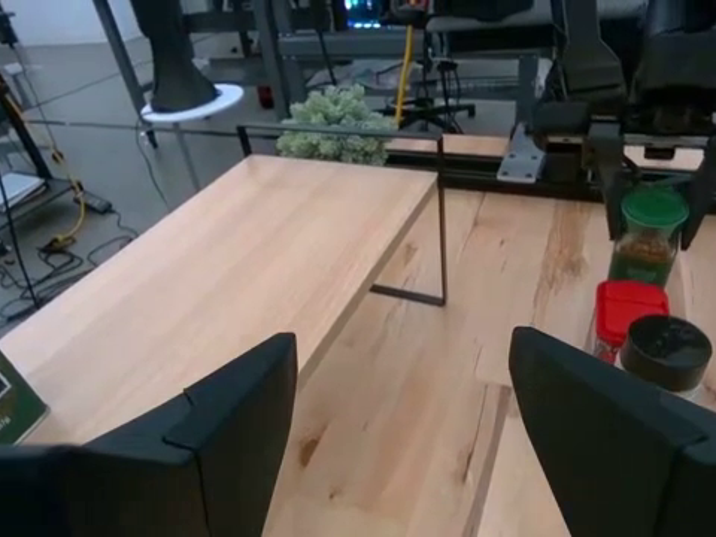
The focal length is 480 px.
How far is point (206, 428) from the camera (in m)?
0.06
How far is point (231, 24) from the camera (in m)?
2.71
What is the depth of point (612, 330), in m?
0.33
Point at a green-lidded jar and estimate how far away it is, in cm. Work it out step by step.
Location: (654, 206)
Endpoints: (641, 281), (659, 187)
Size in the image = sqrt((659 - 641)^2 + (281 - 187)^2) = 96 px
Real size: about 7.3 cm
Distance = focal length * real size / size in the image = 480 * 7.3 / 96 = 36.5 cm
